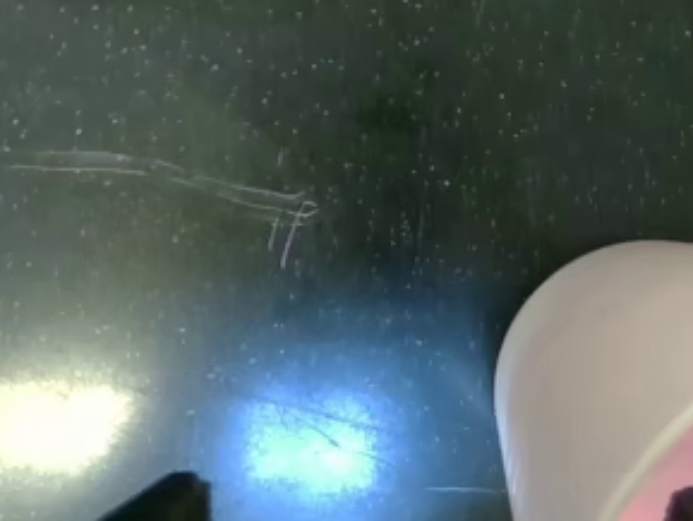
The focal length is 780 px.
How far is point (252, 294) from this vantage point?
144 millimetres

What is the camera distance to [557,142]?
0.14 meters

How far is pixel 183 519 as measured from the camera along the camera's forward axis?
90 millimetres

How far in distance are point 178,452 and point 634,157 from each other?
103 millimetres

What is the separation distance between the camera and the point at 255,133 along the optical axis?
138mm

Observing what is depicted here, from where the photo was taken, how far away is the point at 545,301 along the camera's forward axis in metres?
0.13

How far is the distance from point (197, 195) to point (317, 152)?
22 millimetres

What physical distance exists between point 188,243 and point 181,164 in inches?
0.55

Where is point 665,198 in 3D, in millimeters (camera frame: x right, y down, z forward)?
(61, -12, 146)

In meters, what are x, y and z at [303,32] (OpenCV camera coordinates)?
(-0.007, -0.039, 0.135)

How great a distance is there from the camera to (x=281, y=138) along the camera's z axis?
139 millimetres

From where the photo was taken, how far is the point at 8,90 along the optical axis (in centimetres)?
13.4

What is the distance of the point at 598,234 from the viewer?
0.480 ft

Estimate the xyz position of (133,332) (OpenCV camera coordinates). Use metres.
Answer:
(-0.039, 0.013, 0.144)

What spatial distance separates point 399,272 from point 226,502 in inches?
2.22

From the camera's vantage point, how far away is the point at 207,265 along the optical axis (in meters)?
0.14

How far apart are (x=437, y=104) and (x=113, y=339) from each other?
7.2 centimetres

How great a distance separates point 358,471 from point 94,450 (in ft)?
0.16
